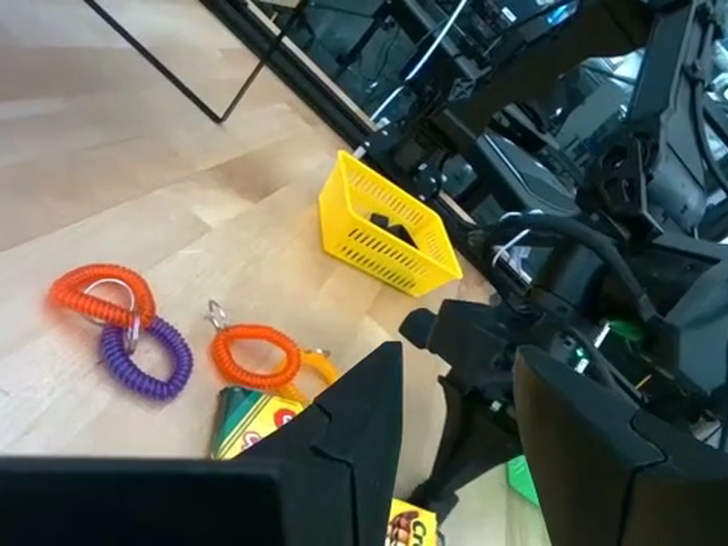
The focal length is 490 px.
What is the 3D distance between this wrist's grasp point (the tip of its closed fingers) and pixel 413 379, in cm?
34.2

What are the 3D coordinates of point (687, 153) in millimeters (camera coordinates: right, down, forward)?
(220, -81, 313)

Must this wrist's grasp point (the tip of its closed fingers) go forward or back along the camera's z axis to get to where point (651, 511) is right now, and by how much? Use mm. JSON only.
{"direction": "back", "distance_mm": 55}

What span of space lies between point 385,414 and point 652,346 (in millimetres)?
230

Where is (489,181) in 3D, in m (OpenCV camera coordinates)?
(0.274, -0.200, 1.051)

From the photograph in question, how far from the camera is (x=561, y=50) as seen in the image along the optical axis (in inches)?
19.89

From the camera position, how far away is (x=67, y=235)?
11.89 inches

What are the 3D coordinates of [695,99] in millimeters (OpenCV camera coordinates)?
(241, -126, 334)

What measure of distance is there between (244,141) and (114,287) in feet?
0.888

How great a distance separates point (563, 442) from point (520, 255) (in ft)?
2.316

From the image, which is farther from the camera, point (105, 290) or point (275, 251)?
point (275, 251)

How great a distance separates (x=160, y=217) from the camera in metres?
0.363

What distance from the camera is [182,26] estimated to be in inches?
24.02

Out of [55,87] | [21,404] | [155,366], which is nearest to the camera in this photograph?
[21,404]

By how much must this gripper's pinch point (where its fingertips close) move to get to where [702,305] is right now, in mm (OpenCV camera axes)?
(149, -4, 121)

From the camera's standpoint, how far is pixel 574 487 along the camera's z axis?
72 mm

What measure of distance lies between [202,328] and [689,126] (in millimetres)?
359

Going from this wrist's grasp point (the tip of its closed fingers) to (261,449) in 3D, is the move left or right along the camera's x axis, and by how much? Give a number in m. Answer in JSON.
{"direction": "left", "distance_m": 0.033}

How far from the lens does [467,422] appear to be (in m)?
0.314

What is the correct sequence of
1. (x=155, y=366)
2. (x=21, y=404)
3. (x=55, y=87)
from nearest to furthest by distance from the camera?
1. (x=21, y=404)
2. (x=155, y=366)
3. (x=55, y=87)

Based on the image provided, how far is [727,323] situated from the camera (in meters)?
0.236

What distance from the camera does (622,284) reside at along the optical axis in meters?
0.268

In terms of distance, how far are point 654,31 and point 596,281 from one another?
0.231 metres

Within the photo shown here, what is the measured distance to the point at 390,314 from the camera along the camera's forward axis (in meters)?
0.494

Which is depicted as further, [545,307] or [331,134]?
[331,134]

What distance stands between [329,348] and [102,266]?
17.0 cm

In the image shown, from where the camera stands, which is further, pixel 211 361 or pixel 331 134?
pixel 331 134
